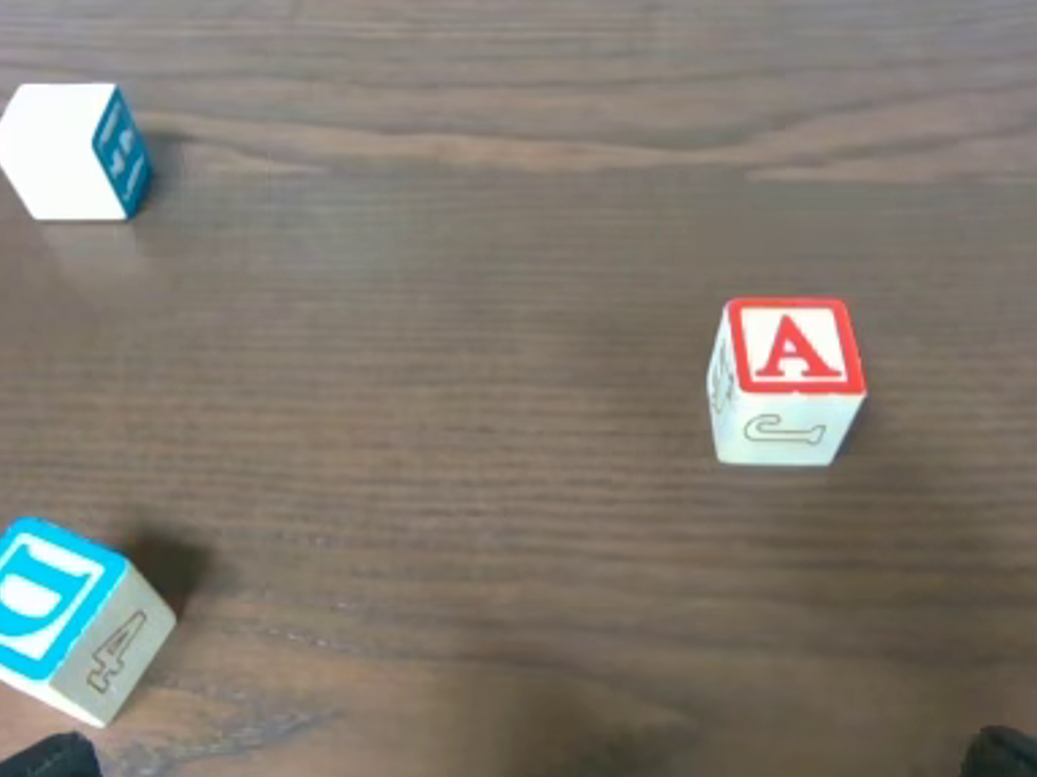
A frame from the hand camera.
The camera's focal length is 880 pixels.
Q1. The block near (58,621) stays where it is. Does the cube near (786,388) need to be moved left or right to reach it?
A1. Left

Q2. Would you say the cube near (786,388) is wider than 24mm?
A2. Yes

Q3. To put the block near (58,621) at the cube near (786,388), which way in the frame must it move? Answer with up or down.
A3. Up

